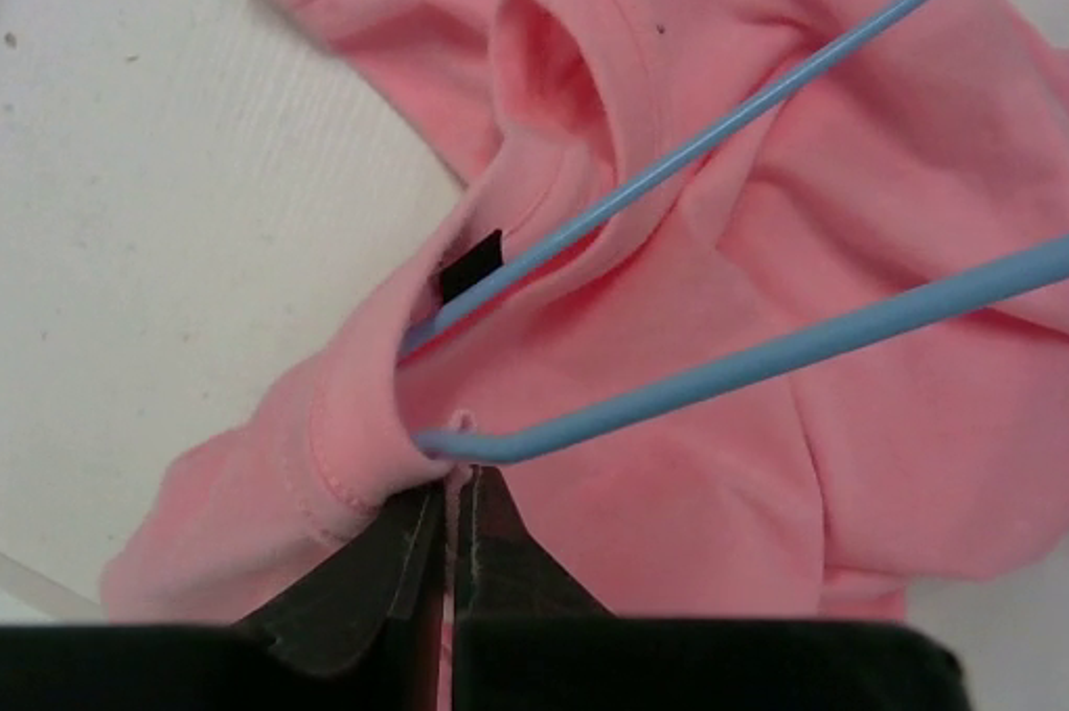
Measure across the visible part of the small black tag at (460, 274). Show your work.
Real size ≈ 1.6 cm
Edges: (439, 291), (501, 245)
Size in the image = √((501 - 439)² + (291 - 245)²) = 77 px
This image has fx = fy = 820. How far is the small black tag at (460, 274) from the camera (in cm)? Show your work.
Depth = focal length × real size / size in the image = 820 × 1.6 / 77 = 17.0 cm
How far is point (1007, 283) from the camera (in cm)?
9.1
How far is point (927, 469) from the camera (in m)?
0.204
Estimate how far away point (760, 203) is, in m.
0.219
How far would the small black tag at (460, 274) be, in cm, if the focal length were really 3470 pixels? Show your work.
Depth = focal length × real size / size in the image = 3470 × 1.6 / 77 = 72.1 cm
